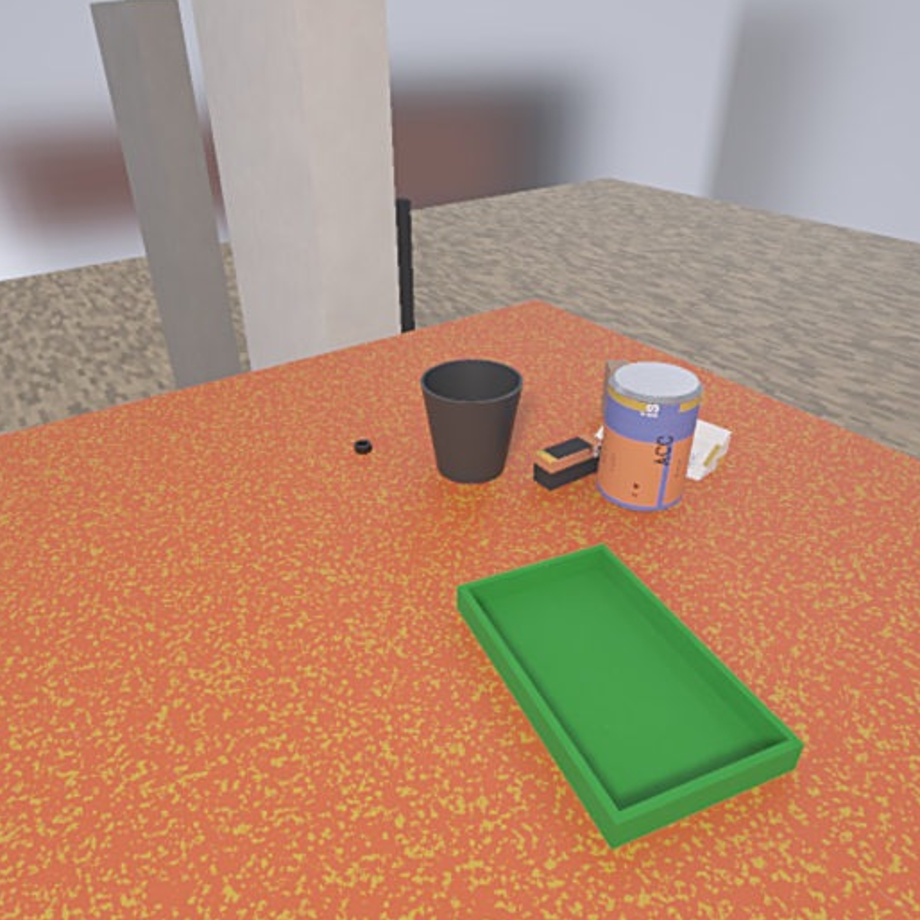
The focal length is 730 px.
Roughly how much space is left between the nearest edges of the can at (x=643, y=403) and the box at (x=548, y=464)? 0.6 cm
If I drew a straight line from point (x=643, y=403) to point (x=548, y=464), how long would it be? 10.6 cm
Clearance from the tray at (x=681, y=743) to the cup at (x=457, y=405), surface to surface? 13.7 cm
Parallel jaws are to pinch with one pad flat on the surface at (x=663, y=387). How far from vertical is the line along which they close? 1°
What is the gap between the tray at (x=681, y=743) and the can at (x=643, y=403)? 7.9 cm
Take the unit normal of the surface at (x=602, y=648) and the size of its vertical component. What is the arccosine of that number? 0°
